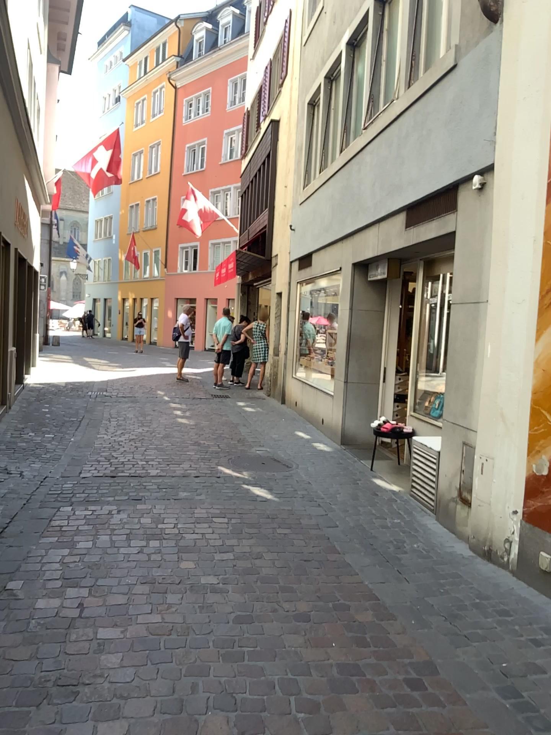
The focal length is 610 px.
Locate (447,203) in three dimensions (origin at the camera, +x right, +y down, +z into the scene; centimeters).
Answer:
(137, -129, 491)

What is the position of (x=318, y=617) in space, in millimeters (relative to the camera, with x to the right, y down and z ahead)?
(204, 1230, 3002)

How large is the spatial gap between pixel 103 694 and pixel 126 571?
3.70 ft

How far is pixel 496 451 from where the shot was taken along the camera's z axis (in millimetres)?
3855

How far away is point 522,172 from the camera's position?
368 centimetres

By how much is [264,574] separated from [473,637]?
1.16m

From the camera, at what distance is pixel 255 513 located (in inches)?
181

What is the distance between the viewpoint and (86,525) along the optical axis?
13.4 ft

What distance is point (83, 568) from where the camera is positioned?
340cm

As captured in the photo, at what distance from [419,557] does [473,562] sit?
0.33m

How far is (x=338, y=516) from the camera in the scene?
4.68m

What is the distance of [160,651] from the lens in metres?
2.58

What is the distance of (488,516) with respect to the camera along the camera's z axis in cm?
393

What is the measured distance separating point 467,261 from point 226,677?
3210 millimetres

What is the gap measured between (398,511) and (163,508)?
185 centimetres

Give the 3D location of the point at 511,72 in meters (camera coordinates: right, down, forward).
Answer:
(1.43, -1.79, 3.75)

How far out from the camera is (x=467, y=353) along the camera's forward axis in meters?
4.41

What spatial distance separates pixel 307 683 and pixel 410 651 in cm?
57
